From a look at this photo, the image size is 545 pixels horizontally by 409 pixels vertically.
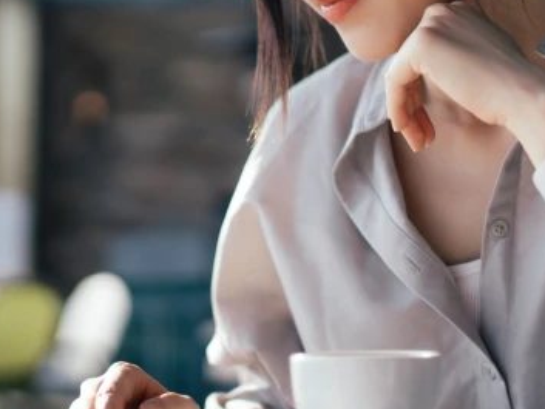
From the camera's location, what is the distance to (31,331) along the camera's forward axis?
334 centimetres

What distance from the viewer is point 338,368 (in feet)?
1.50

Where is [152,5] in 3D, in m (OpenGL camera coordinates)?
(-0.76, 1.25, -6.66)

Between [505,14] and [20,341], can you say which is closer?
[505,14]

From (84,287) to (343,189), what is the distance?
135 inches

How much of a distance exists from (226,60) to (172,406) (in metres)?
6.05

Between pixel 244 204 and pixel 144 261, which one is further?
pixel 144 261

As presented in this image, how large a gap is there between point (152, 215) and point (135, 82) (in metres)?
0.84

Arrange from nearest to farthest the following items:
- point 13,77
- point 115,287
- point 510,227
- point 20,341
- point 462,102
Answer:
point 462,102, point 510,227, point 20,341, point 115,287, point 13,77

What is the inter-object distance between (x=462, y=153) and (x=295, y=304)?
17 centimetres

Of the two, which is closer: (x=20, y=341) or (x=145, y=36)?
(x=20, y=341)

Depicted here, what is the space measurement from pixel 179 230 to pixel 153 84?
36.7 inches

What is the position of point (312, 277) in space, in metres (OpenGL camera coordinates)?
(0.03, -0.06, -0.83)

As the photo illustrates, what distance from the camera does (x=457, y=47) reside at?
62 centimetres

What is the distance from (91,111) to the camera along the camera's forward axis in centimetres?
666

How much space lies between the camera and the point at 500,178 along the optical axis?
74 cm

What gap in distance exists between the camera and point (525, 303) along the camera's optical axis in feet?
2.43

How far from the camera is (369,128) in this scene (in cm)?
83

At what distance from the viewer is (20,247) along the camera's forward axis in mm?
6397

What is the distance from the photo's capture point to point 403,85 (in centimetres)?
67

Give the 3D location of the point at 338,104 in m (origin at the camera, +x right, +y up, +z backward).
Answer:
(0.06, 0.08, -0.90)

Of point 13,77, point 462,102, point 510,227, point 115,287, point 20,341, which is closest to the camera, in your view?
point 462,102

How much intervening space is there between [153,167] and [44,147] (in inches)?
27.0
